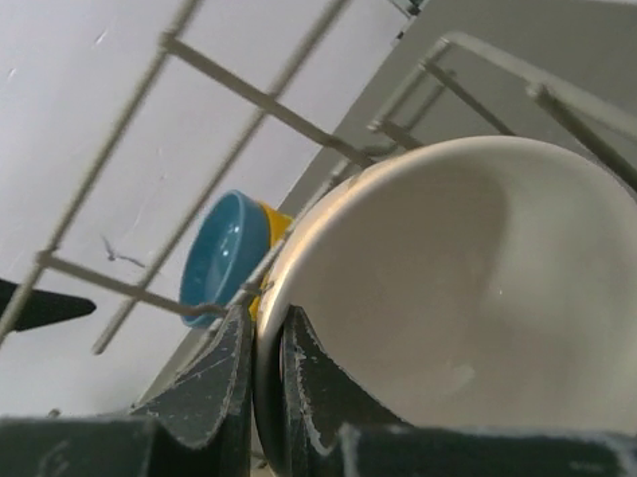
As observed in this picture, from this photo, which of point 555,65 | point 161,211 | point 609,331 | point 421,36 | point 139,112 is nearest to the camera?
point 609,331

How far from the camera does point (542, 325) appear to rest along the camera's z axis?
6.82 inches

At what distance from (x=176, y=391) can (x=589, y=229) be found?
12.7 cm

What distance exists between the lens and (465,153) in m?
0.140

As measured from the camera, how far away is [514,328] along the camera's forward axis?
0.176 m

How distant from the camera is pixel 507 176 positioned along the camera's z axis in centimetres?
15.1

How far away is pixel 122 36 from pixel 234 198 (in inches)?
10.45

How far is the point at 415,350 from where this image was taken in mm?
178

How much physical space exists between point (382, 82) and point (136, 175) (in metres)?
0.312

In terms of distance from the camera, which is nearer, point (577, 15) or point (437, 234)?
point (437, 234)

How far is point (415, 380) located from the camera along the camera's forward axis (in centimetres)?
17.8

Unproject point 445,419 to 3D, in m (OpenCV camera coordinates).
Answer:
(0.041, 0.060, 0.174)

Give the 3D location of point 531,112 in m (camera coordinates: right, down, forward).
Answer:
(0.145, -0.086, 0.369)

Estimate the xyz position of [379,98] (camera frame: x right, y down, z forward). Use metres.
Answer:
(0.061, -0.142, 0.540)

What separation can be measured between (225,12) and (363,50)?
0.170 m

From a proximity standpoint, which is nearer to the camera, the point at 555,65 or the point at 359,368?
the point at 359,368

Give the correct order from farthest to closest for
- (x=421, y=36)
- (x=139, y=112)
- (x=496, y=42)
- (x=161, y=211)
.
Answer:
(x=161, y=211)
(x=139, y=112)
(x=421, y=36)
(x=496, y=42)

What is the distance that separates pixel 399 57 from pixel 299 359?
0.500 m

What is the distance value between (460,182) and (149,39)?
51.3 cm

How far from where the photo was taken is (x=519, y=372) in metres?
0.176

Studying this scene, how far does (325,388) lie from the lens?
8.8 cm

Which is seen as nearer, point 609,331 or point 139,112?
point 609,331

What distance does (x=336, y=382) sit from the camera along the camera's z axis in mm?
91
